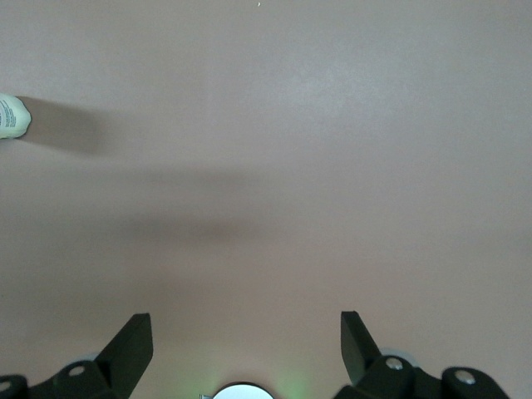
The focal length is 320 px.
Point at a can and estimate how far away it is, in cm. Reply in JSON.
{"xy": [12, 116], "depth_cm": 49.5}
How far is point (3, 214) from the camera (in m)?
0.579
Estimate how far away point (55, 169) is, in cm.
56.1
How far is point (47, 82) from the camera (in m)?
0.528
